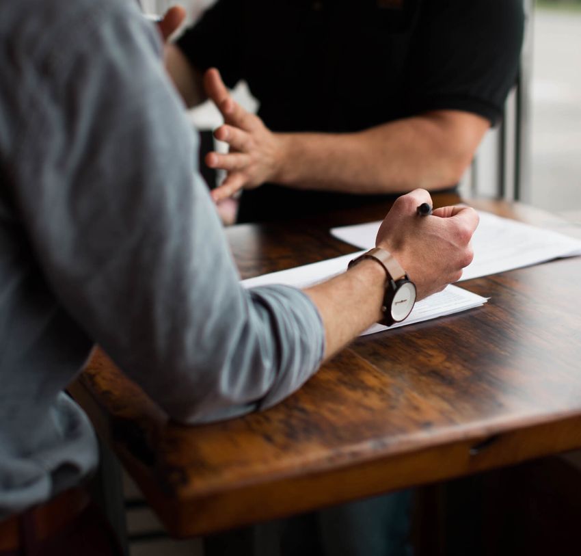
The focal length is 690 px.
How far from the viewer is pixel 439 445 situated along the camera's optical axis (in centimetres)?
67

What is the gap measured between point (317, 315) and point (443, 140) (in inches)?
36.2

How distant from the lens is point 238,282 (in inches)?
26.1

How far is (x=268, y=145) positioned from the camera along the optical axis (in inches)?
54.9

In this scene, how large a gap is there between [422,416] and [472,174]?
2210 mm

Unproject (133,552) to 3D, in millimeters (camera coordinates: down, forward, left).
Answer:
(704, 1761, 402)

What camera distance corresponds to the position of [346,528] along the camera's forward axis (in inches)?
60.9

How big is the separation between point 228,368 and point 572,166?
482 cm

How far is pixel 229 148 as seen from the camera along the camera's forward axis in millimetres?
1360

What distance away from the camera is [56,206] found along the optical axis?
56 centimetres

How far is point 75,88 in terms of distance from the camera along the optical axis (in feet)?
1.77

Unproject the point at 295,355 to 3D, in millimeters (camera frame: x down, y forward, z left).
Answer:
(79, 698, -5)

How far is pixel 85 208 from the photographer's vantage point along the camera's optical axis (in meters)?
0.57

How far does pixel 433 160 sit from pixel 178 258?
3.54ft

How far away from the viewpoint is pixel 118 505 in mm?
1192

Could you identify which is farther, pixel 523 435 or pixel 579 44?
pixel 579 44

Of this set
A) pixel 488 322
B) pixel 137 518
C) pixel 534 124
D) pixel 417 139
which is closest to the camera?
pixel 488 322

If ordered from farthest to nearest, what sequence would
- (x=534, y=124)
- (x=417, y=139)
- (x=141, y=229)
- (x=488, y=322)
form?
1. (x=534, y=124)
2. (x=417, y=139)
3. (x=488, y=322)
4. (x=141, y=229)

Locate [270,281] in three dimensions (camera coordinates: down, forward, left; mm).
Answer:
(5, 1062, 31)

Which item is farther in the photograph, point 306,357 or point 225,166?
point 225,166

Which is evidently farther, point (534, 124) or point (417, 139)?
point (534, 124)

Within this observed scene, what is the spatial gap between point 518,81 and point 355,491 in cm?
208

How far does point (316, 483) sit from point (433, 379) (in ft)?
0.72
